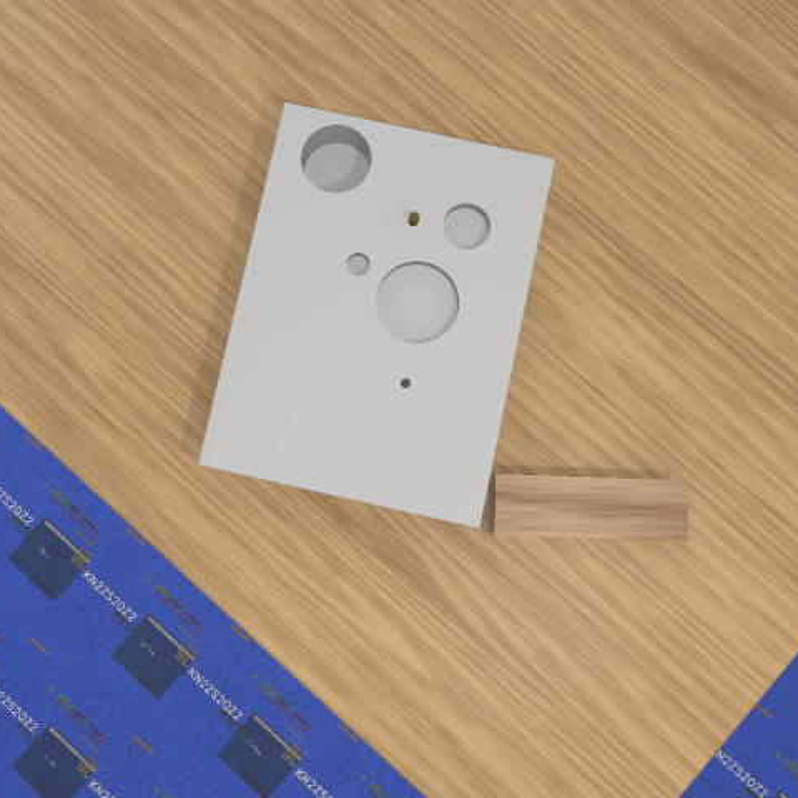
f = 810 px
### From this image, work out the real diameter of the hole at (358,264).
Roughly 0.014 metres.

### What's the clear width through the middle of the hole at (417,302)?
Roughly 0.048 metres.

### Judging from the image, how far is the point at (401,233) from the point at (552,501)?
Roughly 0.177 metres.

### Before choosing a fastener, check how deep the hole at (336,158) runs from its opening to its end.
Roughly 0.026 metres.

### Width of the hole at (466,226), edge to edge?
Roughly 0.027 metres.

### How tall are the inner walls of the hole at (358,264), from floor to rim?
Roughly 0.007 metres.

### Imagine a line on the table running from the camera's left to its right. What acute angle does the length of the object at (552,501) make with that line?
Roughly 2°.

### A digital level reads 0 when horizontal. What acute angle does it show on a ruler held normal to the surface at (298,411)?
Roughly 90°.

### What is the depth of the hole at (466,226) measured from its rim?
Roughly 0.009 metres.

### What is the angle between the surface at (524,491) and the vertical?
Roughly 90°.

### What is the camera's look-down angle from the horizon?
Roughly 83°.

